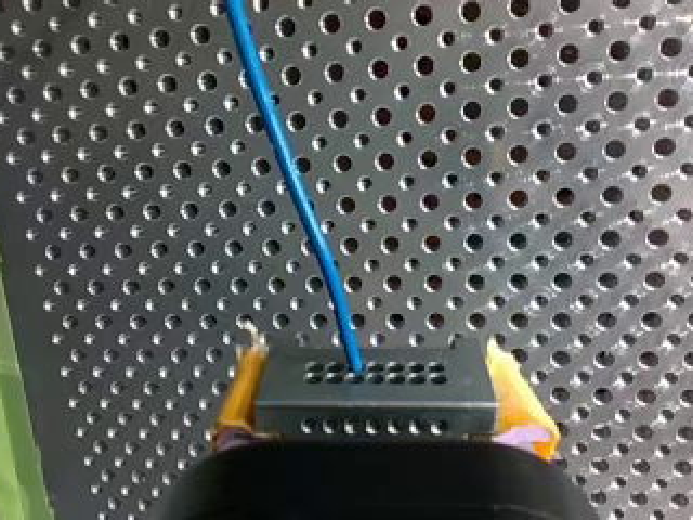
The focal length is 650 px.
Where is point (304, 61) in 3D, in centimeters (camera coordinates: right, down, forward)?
(-1.9, -8.9, 29.6)

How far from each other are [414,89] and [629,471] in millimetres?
219

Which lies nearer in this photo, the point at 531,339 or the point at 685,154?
the point at 685,154

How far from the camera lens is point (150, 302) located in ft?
1.158

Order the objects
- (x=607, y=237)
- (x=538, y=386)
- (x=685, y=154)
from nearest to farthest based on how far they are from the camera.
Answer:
(x=685, y=154)
(x=607, y=237)
(x=538, y=386)

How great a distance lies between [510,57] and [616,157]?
64 millimetres

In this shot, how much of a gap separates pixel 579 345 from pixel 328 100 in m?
0.167

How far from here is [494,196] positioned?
298mm

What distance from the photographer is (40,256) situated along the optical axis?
355mm

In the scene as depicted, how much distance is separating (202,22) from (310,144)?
0.071 m

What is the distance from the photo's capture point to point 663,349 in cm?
30.5

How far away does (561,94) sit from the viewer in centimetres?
27.9

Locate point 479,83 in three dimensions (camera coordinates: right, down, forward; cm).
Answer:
(5.8, -7.7, 28.4)

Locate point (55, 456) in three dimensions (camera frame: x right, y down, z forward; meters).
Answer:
(-0.176, 0.118, 0.398)

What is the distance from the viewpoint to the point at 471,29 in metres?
0.278

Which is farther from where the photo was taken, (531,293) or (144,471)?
(144,471)

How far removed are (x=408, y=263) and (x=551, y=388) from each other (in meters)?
0.096

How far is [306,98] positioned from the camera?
301 mm

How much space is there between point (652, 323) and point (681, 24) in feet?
0.434

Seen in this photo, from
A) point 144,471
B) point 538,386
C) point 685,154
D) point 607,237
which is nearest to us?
point 685,154

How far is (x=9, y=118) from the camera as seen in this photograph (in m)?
0.333

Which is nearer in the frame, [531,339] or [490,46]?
[490,46]

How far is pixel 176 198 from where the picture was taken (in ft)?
1.079
